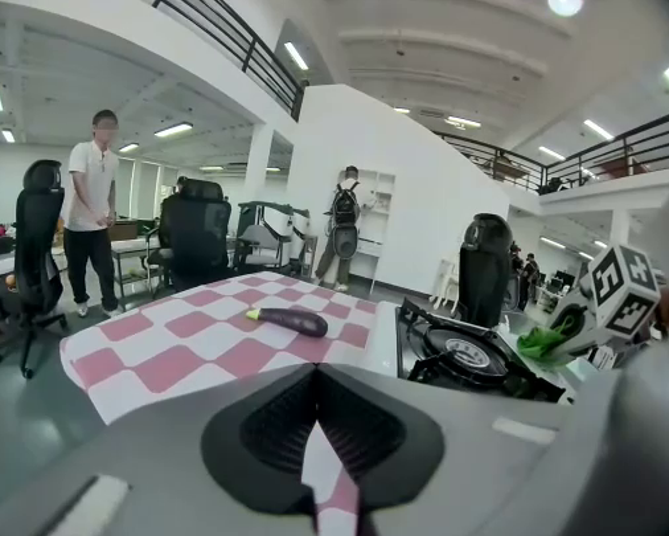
From the viewpoint of this photo, the stove located at (476, 359) is 23.6 cm away.
Pixel (151, 238) lies at roughly 158.5 cm from the camera.
In this image, pixel (283, 146) is behind pixel (351, 346) by roughly 325.3 cm.
